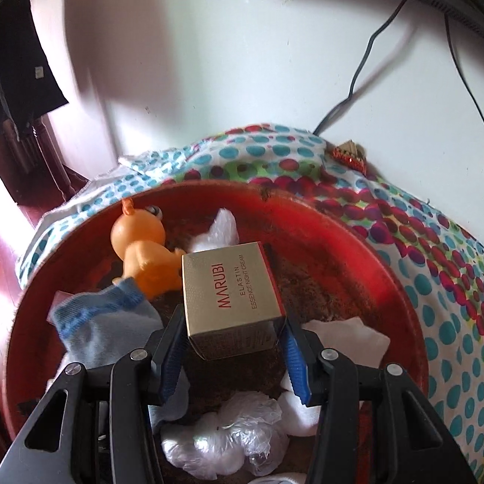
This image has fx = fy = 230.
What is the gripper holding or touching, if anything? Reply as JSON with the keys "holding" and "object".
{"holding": true, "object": "gold Marubi cream box"}

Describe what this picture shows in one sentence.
A black gripper holds a small cosmetics box above a red basin containing an orange toy, a blue sock and crumpled plastic bags, with a dotted cloth behind it.

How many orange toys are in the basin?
Just one

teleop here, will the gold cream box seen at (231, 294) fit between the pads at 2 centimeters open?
no

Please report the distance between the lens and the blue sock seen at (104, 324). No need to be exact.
approx. 11 centimeters

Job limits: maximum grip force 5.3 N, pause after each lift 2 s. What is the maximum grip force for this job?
5.3 N

